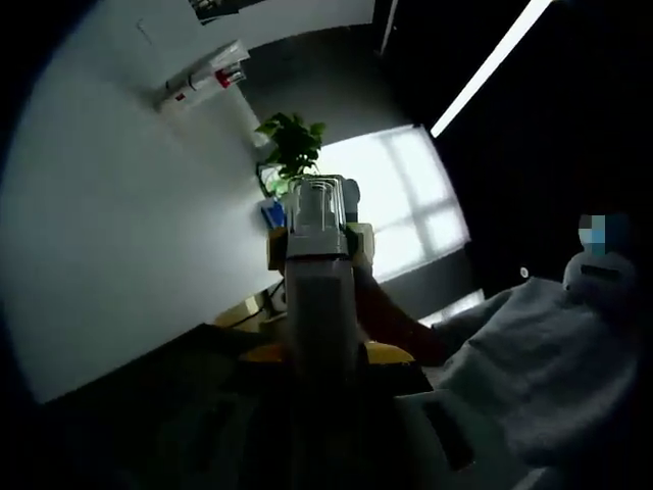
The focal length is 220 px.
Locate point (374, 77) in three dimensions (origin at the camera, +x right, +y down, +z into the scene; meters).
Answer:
(0.644, -2.436, 2.403)

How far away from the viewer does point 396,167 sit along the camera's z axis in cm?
248.7

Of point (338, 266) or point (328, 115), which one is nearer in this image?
point (338, 266)

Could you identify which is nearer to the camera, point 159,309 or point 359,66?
point 159,309

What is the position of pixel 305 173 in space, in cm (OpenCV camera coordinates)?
(-13.2, -37.9, 109.5)

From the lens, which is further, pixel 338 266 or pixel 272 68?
pixel 272 68

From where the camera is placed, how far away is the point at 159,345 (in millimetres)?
157

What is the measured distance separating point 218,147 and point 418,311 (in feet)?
8.680

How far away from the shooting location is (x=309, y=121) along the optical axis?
7.835 feet

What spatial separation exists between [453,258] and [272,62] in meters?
3.780

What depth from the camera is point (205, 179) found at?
1.305ft

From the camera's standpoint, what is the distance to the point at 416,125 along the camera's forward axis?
8.163ft

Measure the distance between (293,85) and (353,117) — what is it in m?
0.976

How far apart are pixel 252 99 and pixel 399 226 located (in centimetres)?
258.5

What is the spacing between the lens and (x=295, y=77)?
2325 millimetres

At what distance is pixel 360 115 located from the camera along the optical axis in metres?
2.416

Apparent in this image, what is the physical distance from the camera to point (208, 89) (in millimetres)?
265
